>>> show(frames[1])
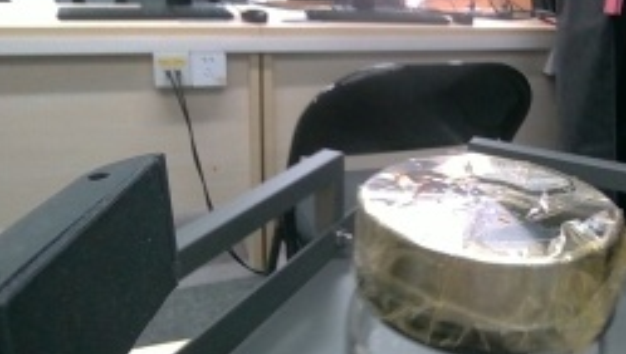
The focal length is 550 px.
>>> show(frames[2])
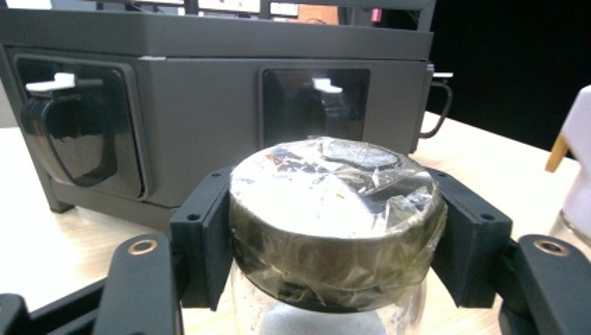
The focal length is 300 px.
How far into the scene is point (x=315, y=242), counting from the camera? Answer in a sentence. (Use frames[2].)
Its depth is about 6cm.
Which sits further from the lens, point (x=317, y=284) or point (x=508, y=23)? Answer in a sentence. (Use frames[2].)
Point (x=508, y=23) is further.
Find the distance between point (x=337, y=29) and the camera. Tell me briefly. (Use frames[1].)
About 146cm from the camera.
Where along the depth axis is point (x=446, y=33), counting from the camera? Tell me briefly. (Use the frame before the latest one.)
Around 153cm.
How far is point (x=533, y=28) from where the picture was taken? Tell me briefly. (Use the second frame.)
Depth: 108cm.
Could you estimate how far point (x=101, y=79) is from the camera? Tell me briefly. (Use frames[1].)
138cm.
